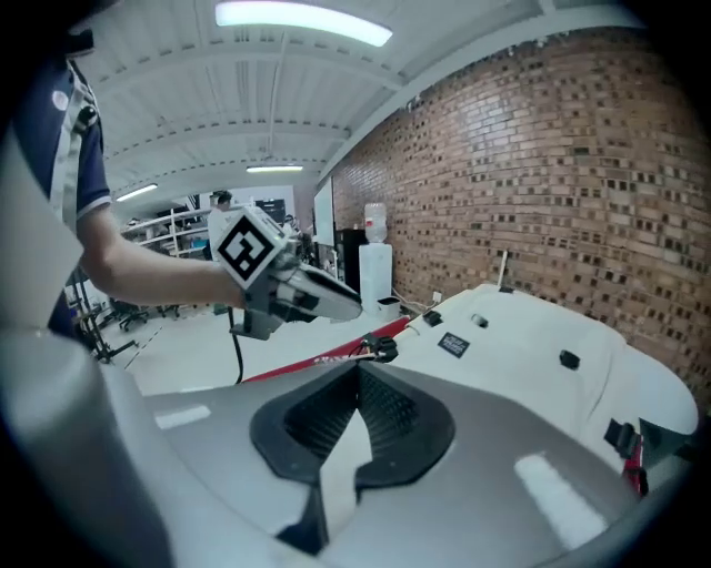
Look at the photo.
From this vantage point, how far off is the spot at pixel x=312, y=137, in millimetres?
Approximately 2338 millimetres
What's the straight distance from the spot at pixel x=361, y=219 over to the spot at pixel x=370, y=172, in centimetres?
Approximately 71.6 centimetres
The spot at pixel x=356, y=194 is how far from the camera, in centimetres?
Approximately 258.5 centimetres
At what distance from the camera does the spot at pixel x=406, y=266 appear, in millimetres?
Approximately 1879 millimetres
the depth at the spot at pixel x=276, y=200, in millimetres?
Approximately 4013 millimetres
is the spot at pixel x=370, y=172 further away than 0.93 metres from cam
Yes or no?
Yes
